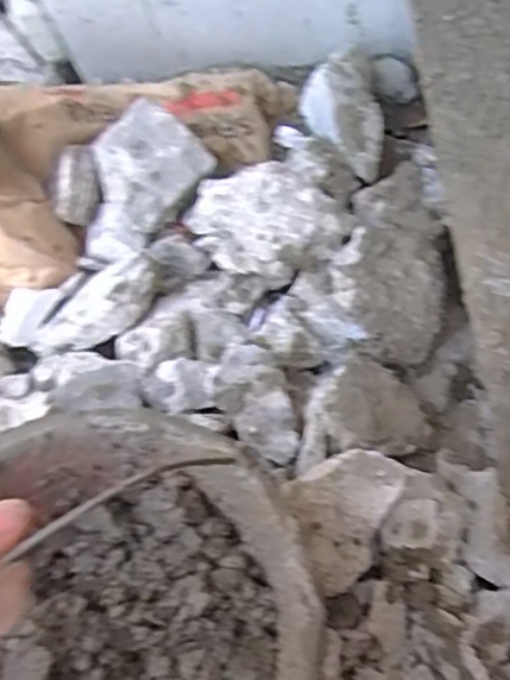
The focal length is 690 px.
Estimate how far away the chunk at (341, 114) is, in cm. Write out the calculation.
Edges: (337, 51), (369, 184)
Physical size: about 16.4 cm
Apparent size = sqrt((369 - 337)^2 + (184 - 51)^2) = 137 px
Distance = focal length * physical size / apparent size = 690 * 16.4 / 137 = 82.6 cm
